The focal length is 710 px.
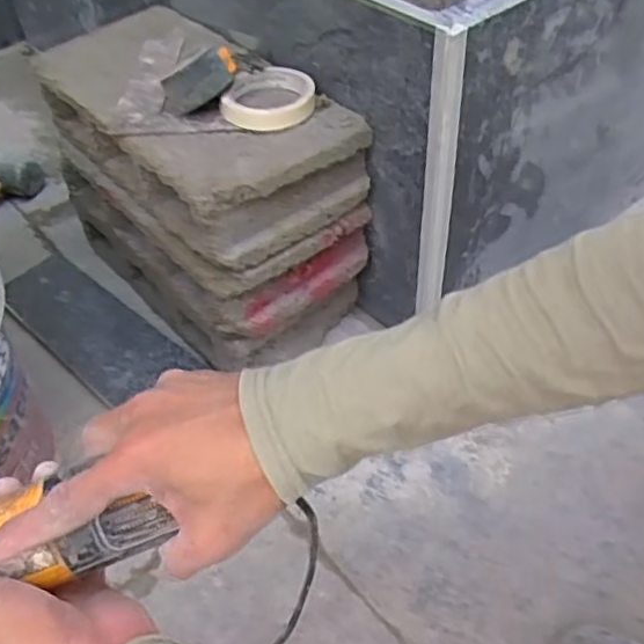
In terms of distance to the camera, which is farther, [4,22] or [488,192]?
[4,22]

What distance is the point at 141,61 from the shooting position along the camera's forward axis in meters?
0.82

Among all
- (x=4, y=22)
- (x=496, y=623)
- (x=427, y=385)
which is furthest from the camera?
(x=4, y=22)

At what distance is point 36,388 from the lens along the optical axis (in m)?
0.89

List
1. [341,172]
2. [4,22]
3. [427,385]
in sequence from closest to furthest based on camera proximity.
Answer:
[427,385] < [341,172] < [4,22]

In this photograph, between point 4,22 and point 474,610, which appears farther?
point 4,22

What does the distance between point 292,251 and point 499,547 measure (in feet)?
1.20

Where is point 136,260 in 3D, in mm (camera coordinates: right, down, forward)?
(-236, -79, 894)

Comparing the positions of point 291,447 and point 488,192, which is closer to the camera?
point 291,447

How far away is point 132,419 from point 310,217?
41.3 cm

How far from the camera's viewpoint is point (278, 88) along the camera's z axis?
29.89 inches

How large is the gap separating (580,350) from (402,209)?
1.451 feet

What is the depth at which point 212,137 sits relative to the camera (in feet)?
2.33

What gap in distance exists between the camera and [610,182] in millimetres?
955

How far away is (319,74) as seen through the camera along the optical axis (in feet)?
2.47

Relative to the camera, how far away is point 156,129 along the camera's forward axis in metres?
0.71

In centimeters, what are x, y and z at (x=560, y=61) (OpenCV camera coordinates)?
(23.1, -25.3, 70.5)

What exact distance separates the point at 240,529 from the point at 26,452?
395 millimetres

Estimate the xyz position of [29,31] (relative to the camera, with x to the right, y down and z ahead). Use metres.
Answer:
(-0.610, -0.606, 1.464)

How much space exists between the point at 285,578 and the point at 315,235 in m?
0.35

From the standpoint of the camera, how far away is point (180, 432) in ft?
1.14

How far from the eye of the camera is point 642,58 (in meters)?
0.81

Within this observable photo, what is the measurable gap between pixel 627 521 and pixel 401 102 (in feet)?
1.56
